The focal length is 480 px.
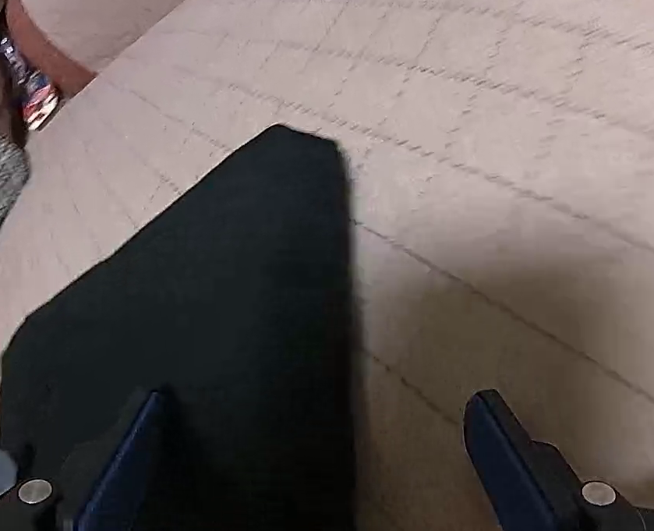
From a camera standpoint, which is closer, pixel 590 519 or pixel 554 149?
pixel 590 519

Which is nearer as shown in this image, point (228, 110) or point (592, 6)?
point (592, 6)

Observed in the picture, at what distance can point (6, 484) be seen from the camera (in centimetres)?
14.3

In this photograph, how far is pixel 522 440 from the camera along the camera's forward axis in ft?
0.286

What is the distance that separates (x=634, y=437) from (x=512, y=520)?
0.041m

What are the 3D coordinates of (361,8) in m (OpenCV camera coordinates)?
(0.018, -0.130, 0.219)

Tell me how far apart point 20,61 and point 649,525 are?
796mm

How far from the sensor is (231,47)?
0.288 m

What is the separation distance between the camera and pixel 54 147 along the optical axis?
491mm

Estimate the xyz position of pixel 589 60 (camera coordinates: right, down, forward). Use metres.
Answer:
(0.089, -0.069, 0.134)

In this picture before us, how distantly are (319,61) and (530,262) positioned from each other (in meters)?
0.150

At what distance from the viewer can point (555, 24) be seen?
14.6 centimetres

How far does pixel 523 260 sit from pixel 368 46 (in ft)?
0.422

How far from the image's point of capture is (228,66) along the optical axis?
27.8 cm

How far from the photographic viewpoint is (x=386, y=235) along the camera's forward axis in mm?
163

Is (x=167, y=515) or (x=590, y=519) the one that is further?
(x=167, y=515)

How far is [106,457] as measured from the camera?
3.43 inches

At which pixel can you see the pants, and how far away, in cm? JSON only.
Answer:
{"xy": [206, 352], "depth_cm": 13.6}
